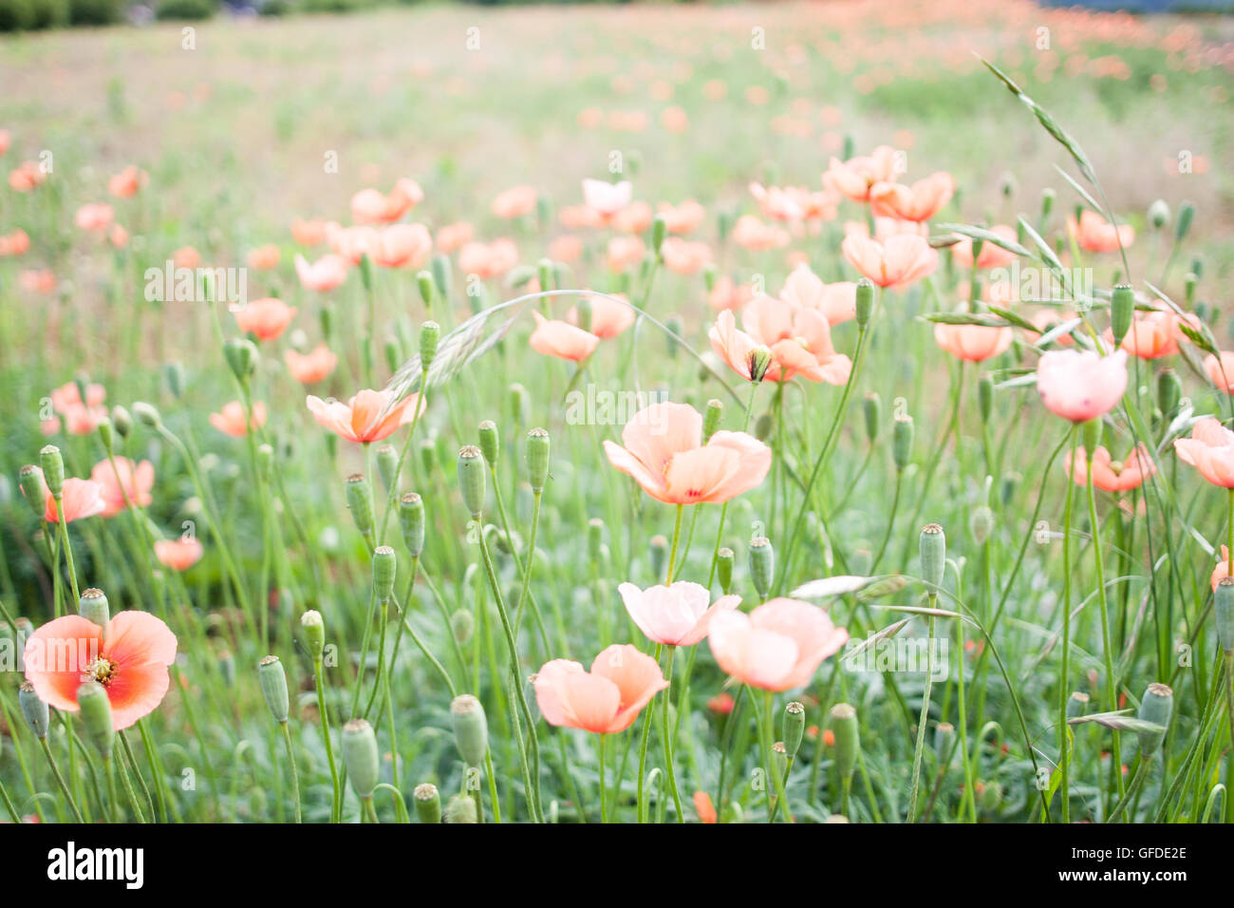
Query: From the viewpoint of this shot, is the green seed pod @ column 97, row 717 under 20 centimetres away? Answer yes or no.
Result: no
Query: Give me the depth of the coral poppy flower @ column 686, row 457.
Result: 35.7 centimetres
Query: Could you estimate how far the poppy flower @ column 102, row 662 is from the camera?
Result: 37.8 centimetres
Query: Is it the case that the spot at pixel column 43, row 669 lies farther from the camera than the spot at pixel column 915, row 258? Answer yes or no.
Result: no
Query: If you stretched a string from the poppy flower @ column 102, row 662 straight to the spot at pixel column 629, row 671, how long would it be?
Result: 16.8 centimetres
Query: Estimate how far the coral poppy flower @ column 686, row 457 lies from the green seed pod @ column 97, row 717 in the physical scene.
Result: 18.2 centimetres
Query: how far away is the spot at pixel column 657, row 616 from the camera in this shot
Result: 35.8 centimetres
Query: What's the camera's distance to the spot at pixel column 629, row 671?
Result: 35.7 centimetres
